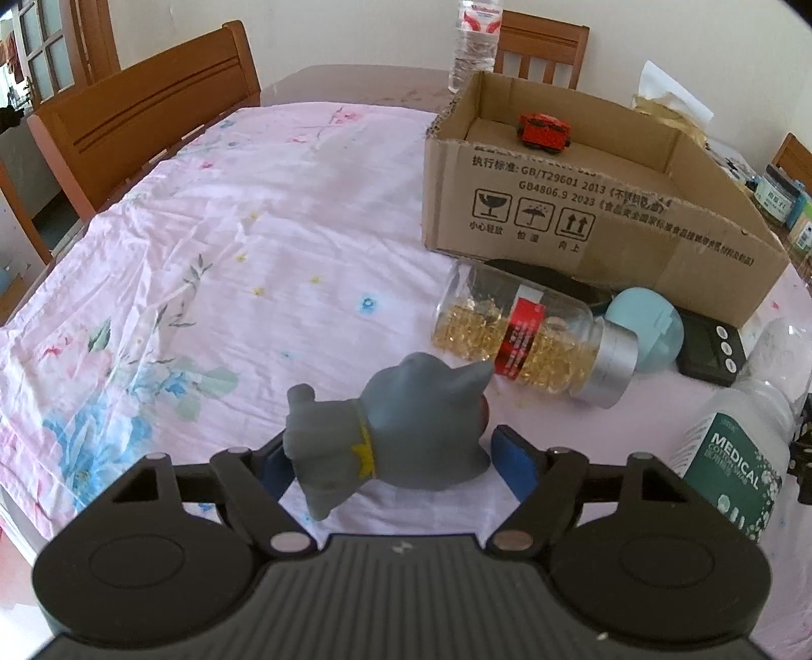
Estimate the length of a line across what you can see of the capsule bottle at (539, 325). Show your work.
Actual size ≈ 4.3 cm
Opposite edges: (519, 382), (553, 290)
Apparent size = √((553 - 519)² + (382 - 290)²) = 98 px
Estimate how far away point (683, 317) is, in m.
0.198
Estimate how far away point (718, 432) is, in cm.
11.5
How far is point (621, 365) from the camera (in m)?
0.139
